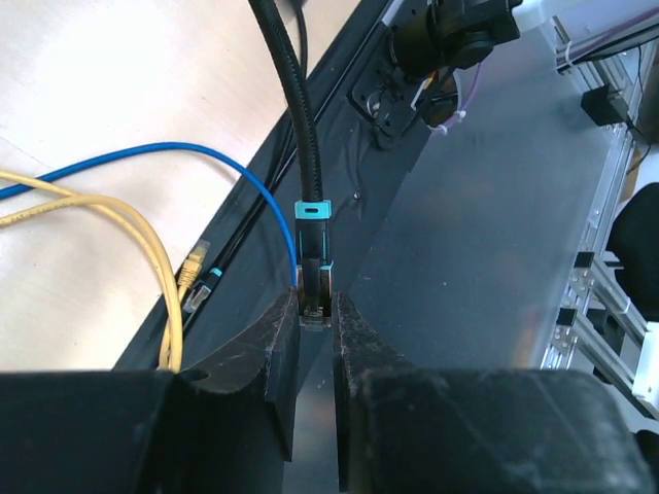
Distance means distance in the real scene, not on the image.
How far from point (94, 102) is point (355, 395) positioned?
33.4cm

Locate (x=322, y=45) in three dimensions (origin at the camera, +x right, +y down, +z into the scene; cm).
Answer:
(-1.0, -20.9, 40.4)

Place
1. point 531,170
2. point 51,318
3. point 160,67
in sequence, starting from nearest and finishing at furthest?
1. point 51,318
2. point 160,67
3. point 531,170

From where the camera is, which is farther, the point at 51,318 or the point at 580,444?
the point at 51,318

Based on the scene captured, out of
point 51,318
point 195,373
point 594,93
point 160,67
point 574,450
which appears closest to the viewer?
point 574,450

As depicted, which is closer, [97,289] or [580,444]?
[580,444]

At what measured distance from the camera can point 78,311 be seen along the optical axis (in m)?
0.288

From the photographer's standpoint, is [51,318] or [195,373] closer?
[195,373]

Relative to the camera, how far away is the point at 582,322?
654 millimetres

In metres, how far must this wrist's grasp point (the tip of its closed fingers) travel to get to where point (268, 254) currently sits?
0.227

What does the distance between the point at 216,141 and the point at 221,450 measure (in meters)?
0.325

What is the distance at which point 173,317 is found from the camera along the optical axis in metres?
0.311

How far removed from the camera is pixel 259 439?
0.068m

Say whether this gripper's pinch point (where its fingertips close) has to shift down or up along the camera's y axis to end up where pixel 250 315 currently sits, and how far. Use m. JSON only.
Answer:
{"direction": "down", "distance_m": 0.040}

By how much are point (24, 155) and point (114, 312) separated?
0.124 meters

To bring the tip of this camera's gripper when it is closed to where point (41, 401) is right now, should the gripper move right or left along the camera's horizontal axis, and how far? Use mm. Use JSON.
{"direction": "left", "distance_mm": 18}

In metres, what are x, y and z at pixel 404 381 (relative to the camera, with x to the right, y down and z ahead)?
(0.006, 0.011, 0.033)

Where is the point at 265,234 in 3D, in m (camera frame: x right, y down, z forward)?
(-0.061, -0.017, 0.369)

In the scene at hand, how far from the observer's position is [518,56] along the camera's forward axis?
0.589 meters

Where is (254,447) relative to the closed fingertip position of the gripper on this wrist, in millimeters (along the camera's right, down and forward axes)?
(-6, 14, -86)

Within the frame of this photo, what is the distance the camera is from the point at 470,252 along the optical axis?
52.8 centimetres

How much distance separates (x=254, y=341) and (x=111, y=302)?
254mm

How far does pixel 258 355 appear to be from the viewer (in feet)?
0.278

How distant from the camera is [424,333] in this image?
482mm

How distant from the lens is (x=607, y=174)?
735mm

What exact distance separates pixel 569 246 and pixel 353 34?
0.499 meters

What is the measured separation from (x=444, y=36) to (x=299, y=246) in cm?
32.7
